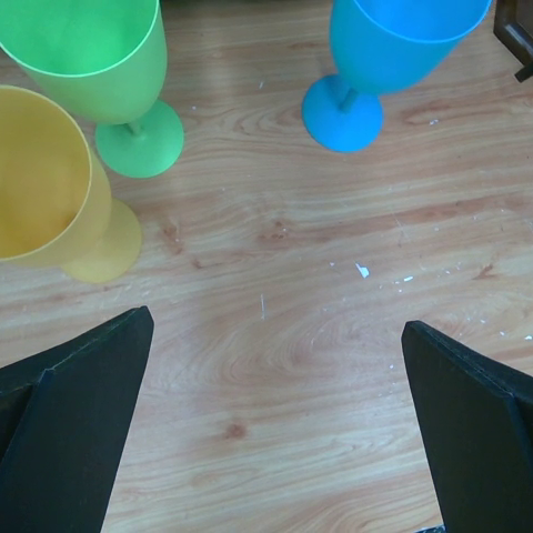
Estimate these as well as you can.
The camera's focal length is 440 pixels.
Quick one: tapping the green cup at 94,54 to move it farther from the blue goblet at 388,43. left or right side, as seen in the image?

right

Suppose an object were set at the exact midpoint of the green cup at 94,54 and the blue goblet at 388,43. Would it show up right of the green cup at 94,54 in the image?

yes

